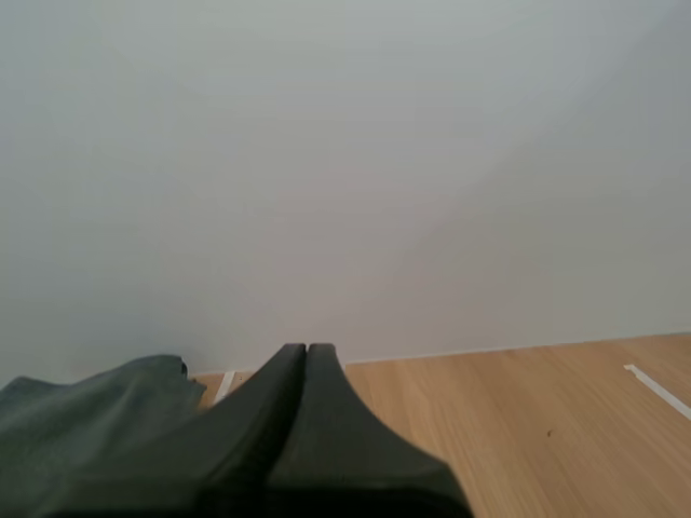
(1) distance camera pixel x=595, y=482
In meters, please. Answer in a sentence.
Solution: The camera is separated from pixel x=595, y=482 by 0.31 m.
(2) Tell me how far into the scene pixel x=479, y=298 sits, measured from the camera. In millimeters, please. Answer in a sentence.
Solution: Looking through the camera, pixel x=479, y=298 is about 489 mm away.
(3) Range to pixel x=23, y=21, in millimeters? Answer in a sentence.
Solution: Seen from the camera, pixel x=23, y=21 lies at a depth of 384 mm.
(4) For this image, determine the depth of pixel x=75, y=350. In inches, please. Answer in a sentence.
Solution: The distance from the camera to pixel x=75, y=350 is 20 in.
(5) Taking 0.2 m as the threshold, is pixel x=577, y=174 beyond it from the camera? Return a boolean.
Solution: true
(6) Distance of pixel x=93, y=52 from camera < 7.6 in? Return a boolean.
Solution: false
